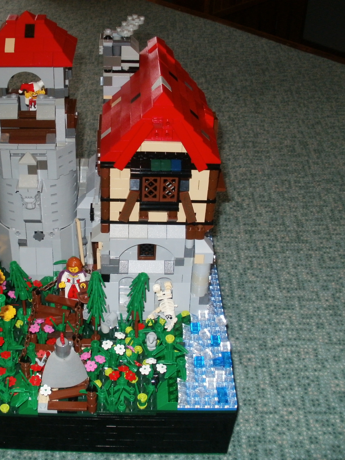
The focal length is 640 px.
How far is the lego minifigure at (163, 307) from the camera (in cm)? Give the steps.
Edges: (167, 280), (169, 331)
True size ≈ 4.6 cm
Size in pixels = √((169 − 167)² + (331 − 280)²) = 51 px
Distance = focal length × true size ÷ size in pixels = 640 × 4.6 ÷ 51 = 57.7 cm
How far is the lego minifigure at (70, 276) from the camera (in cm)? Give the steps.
Edges: (73, 256), (81, 300)
True size ≈ 4.3 cm
Size in pixels = √((81 − 73)² + (300 − 256)²) = 45 px
Distance = focal length × true size ÷ size in pixels = 640 × 4.3 ÷ 45 = 61.2 cm
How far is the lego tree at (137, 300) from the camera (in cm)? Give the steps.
Edges: (147, 274), (135, 336)
True size ≈ 5.4 cm
Size in pixels = √((147 − 135)² + (336 − 274)²) = 63 px
Distance = focal length × true size ÷ size in pixels = 640 × 5.4 ÷ 63 = 54.9 cm
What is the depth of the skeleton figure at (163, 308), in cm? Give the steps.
Edges: (168, 280), (169, 331)
True size ≈ 4.6 cm
Size in pixels = √((169 − 168)² + (331 − 280)²) = 51 px
Distance = focal length × true size ÷ size in pixels = 640 × 4.6 ÷ 51 = 57.7 cm
